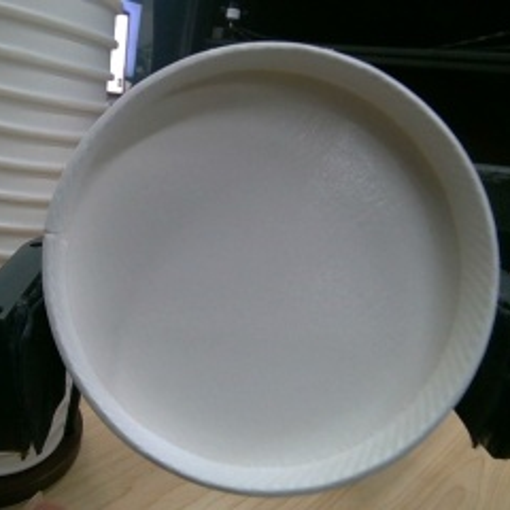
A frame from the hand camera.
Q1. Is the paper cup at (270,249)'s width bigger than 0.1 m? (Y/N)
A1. N.

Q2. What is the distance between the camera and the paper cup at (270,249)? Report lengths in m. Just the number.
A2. 0.079

